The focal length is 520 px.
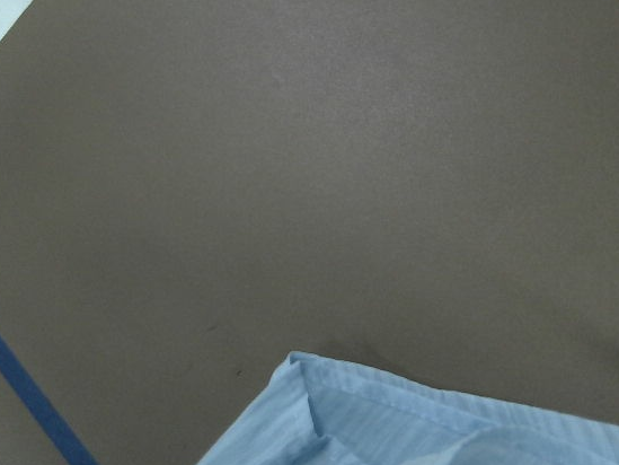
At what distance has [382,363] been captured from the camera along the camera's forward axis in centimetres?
19.1

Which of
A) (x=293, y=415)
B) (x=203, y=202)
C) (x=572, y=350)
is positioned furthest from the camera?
(x=203, y=202)

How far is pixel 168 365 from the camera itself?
0.216m

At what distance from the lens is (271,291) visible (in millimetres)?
209

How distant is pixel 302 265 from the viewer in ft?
0.681

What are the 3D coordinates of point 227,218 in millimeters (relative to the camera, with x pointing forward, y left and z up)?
(222, 35, 6)

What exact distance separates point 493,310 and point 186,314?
0.121m

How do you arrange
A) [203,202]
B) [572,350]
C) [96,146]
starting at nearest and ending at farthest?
[572,350] < [203,202] < [96,146]

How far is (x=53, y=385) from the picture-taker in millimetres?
230

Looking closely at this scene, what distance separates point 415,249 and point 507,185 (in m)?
0.041

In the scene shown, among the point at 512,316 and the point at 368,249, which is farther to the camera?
the point at 368,249

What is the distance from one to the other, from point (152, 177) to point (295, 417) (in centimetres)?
12.1

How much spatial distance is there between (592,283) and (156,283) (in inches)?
6.68

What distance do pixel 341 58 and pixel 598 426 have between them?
16.8 cm

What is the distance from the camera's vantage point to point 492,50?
0.203m

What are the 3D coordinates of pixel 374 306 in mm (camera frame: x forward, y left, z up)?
(196, -25, -28)

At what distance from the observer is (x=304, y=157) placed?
0.217 m

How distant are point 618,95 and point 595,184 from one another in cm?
3.5

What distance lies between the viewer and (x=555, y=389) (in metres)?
0.172

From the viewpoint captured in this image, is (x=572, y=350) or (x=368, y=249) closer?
(x=572, y=350)

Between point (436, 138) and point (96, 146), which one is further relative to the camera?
point (96, 146)

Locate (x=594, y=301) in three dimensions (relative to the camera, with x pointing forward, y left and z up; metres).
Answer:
(0.174, -0.097, -0.024)

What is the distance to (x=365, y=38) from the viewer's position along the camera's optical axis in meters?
0.219
